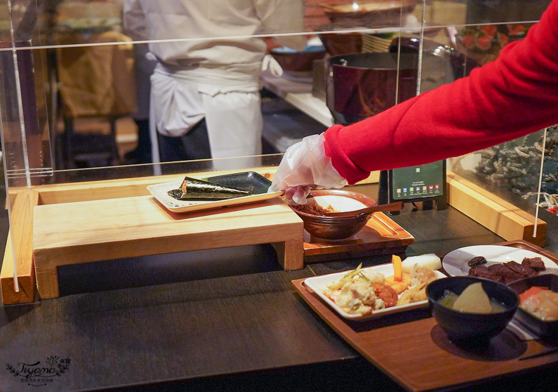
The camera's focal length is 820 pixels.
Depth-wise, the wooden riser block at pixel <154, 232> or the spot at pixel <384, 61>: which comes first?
The wooden riser block at pixel <154, 232>
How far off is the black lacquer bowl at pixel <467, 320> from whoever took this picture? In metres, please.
1.068 m
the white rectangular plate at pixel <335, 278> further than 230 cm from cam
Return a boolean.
False
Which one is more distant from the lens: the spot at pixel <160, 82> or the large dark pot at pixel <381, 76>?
The spot at pixel <160, 82>
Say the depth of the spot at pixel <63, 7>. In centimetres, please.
204.7 cm
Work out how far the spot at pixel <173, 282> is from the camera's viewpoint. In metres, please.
1.337 m
